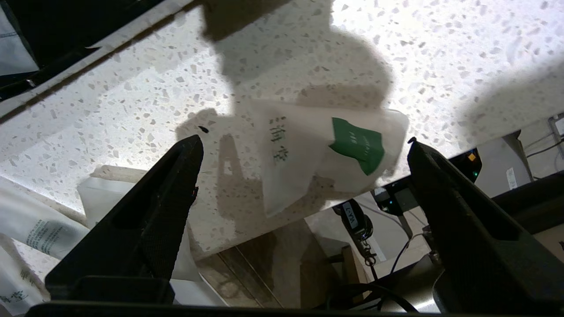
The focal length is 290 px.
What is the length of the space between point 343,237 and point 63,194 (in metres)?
1.237

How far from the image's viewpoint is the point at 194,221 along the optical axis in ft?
0.667

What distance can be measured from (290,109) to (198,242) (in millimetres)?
126

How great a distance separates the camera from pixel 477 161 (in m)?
0.877

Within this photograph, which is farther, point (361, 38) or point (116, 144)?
point (116, 144)

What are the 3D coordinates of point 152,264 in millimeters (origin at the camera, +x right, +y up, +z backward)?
(-38, -31, -84)

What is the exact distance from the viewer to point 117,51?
15.5cm

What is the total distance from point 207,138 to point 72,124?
0.083 metres

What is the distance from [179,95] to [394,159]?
4.81 inches

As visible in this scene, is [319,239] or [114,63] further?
[319,239]

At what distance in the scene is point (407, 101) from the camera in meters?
0.161

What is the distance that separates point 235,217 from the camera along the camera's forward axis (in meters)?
0.201

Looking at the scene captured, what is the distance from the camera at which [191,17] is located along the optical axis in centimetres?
14.7

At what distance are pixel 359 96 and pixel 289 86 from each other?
0.130 ft

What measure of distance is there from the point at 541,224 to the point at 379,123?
226 mm

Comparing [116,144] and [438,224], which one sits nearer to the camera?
[438,224]

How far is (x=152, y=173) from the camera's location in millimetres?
100

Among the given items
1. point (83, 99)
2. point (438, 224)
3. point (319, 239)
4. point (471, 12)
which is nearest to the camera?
point (438, 224)

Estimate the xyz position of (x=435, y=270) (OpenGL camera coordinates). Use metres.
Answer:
(0.149, -0.108, -0.276)

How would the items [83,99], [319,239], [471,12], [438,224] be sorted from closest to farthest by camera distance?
[438,224]
[471,12]
[83,99]
[319,239]

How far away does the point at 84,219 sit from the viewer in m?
0.204

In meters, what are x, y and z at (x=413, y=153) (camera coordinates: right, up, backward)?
(0.058, 0.003, -0.127)

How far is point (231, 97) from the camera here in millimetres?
164
